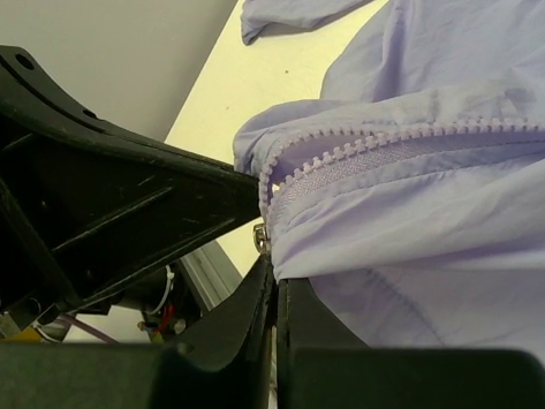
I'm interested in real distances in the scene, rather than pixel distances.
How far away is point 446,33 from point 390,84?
0.054 meters

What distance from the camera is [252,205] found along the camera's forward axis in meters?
0.171

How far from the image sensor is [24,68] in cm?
17.8

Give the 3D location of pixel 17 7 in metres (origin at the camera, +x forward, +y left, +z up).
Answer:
(0.645, 0.350, 0.271)

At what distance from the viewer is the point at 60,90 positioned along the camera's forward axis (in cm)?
18.3

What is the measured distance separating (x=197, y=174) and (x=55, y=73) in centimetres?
63.3

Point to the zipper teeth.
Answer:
[426,130]

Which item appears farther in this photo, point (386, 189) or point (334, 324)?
point (386, 189)

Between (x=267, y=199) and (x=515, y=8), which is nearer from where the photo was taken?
(x=267, y=199)

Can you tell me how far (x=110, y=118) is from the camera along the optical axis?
0.752 m

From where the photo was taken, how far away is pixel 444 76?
0.320 metres

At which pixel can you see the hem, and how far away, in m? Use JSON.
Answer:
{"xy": [274, 272], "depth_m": 0.128}

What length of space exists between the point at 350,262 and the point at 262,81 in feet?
1.517

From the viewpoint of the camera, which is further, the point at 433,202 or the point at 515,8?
the point at 515,8

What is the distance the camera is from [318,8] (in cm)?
50.0

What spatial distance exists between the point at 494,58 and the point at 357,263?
22.8 cm

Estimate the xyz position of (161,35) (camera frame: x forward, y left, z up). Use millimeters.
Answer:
(735, 175, 270)

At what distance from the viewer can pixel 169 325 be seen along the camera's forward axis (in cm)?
52.7

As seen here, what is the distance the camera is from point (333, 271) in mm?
137
